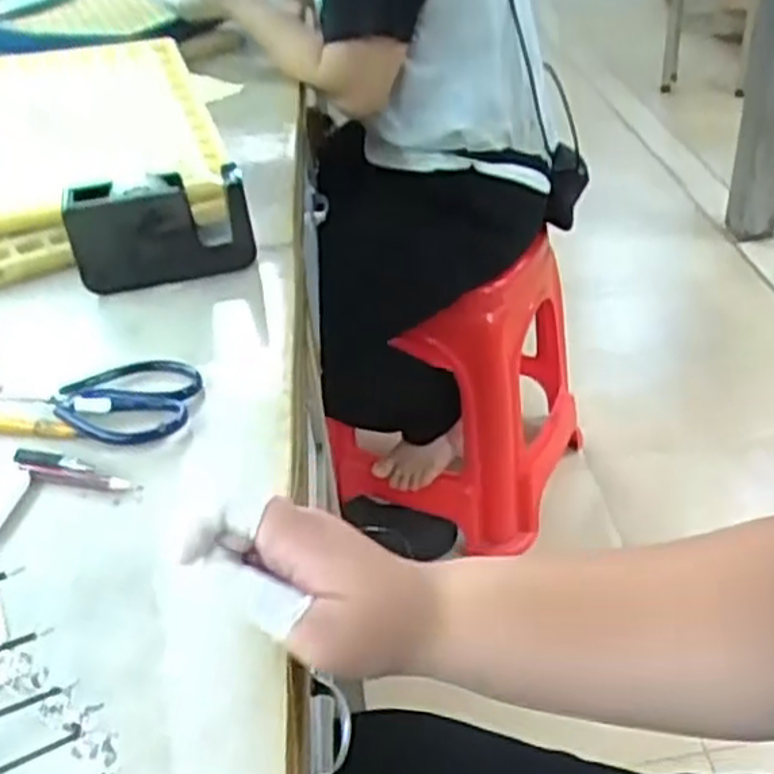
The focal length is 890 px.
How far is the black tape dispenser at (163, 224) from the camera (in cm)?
67.7
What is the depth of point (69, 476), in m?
0.50
